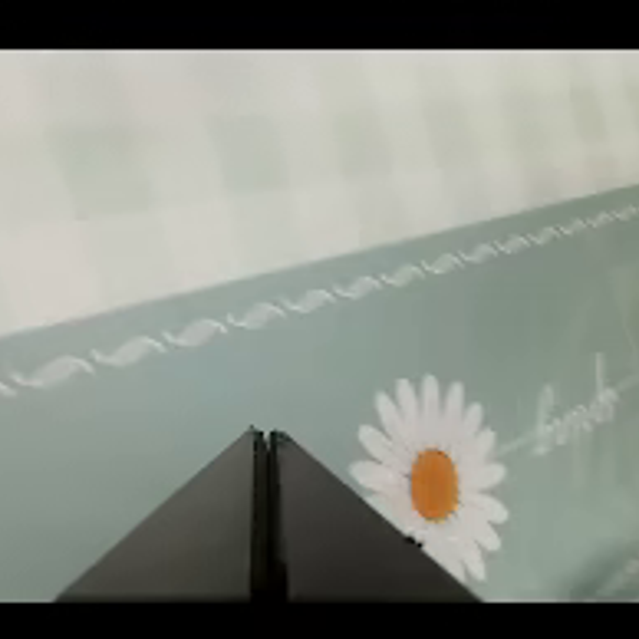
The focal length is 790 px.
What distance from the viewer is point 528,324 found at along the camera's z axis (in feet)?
1.661

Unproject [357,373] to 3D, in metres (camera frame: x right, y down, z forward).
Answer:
(0.020, 0.028, 0.413)

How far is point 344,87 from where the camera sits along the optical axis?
1.426 feet

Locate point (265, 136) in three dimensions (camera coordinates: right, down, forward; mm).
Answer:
(-27, -91, 396)

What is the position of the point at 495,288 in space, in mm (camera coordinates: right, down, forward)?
(108, -19, 491)

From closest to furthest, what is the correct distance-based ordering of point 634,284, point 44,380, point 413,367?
point 44,380 < point 413,367 < point 634,284

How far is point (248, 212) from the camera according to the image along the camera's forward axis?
1.258 ft

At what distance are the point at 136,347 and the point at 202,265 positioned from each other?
52mm

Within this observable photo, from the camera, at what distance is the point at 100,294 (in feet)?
1.082

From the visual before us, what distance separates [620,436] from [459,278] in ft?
0.596

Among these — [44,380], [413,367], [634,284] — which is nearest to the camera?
[44,380]

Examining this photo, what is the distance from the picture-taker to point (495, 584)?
45.3cm

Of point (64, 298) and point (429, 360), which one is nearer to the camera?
point (64, 298)

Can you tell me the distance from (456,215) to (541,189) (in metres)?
0.090

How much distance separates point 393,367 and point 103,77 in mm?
206

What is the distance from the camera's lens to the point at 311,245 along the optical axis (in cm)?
40.5

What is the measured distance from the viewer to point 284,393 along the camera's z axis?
38.2 centimetres

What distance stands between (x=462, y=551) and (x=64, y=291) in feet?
0.856

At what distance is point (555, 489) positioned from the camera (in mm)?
499

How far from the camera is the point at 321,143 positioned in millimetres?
419

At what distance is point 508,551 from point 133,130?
314 millimetres

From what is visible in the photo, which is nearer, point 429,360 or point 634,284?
point 429,360
